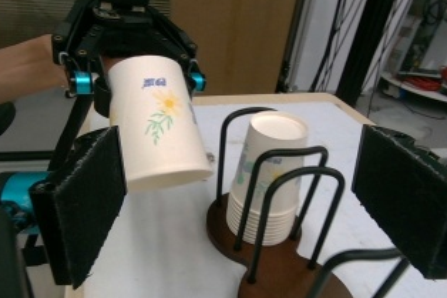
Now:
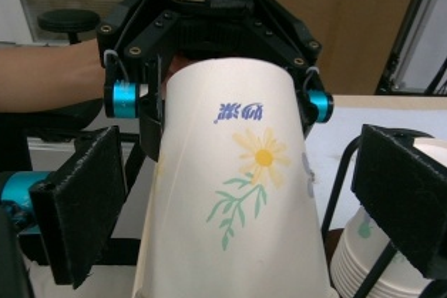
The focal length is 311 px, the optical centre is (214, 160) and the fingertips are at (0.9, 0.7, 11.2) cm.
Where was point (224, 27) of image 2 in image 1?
[134, 35]
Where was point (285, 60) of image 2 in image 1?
[175, 55]
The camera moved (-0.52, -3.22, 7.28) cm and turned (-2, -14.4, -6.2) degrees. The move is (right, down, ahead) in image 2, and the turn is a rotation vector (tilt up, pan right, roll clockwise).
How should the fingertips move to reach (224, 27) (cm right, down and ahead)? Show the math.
In image 1: (134, 35)
Lens distortion: small
Without the rotation = (134, 35) rotated by (2, 14.4, 6.2) degrees = (227, 22)
Parallax in y = 22 - 27 = -5 px, too small to triangulate
Depth by eye ≈ 17.4 cm
Right of the camera = (x - centre x) * depth / focal length = (224 - 214) * 17.4 / 311 = 0.6 cm
Down from the camera = (y - centre y) * depth / focal length = (27 - 160) * 17.4 / 311 = -7.4 cm
Offset = (right, down, depth) - fingertips = (0.6, -7.4, 17.4) - (0.9, 0.7, 11.2) = (-0.3, -8.1, 6.2) cm
If I closed now, would that point be between the fingertips? no
